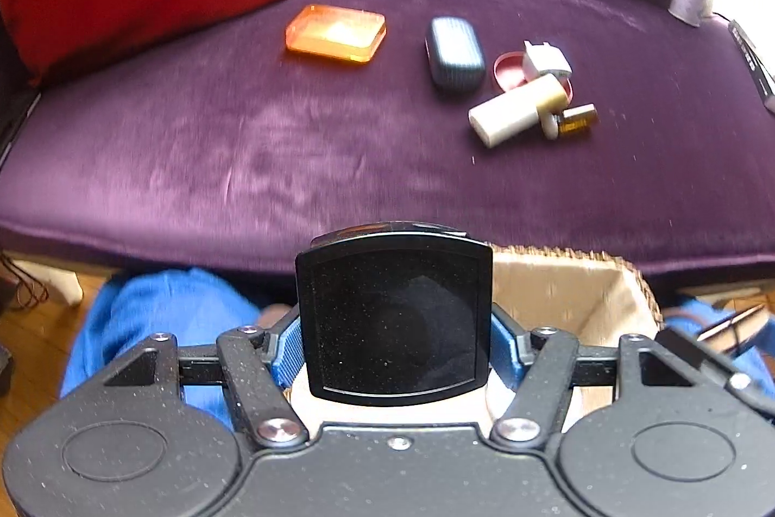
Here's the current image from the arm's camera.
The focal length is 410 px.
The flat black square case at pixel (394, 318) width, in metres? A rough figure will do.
about 0.06 m
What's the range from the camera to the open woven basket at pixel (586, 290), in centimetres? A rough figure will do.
about 28 cm
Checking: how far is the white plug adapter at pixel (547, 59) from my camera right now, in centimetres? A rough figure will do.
about 32 cm
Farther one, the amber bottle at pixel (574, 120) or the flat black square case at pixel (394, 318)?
the amber bottle
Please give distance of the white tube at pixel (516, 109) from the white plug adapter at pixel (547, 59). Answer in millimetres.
about 67 mm
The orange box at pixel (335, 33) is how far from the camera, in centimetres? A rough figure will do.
about 34 cm
